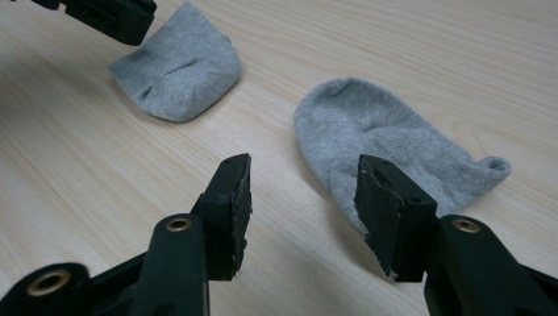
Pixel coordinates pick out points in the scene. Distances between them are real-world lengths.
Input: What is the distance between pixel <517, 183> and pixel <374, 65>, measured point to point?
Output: About 11.7 centimetres apart.
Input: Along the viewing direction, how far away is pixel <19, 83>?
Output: Its depth is about 20.8 centimetres.
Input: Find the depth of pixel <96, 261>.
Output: That's 13.4 centimetres.
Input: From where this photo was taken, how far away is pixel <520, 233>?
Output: Close to 13.8 centimetres.
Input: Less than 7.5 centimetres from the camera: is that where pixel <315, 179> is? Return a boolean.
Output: False
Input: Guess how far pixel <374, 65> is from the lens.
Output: Depth: 21.2 centimetres.
